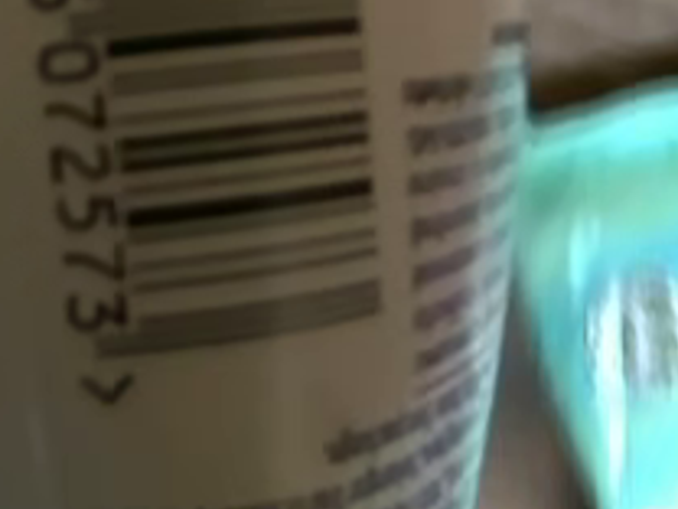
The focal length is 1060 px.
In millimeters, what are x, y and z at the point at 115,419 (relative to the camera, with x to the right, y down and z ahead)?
(-12, 9, 54)

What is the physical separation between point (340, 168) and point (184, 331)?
0.01 meters

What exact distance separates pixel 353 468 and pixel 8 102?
27 mm

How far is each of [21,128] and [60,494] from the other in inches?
0.77

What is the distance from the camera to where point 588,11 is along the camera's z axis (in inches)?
5.21

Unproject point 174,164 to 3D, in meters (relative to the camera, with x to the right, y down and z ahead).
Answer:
(-0.008, -0.004, 0.052)

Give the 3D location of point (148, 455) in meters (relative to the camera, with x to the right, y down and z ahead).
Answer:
(-0.010, 0.010, 0.054)

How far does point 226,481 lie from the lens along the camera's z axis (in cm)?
5.5

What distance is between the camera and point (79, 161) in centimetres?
5.1

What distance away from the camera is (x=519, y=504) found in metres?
0.16

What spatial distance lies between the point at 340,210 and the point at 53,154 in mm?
15

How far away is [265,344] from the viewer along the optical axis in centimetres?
5.5

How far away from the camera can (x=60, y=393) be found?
5.4cm

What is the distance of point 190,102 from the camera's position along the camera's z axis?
0.05m

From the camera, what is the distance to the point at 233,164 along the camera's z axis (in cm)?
5.3

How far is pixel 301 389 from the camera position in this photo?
5.6 cm
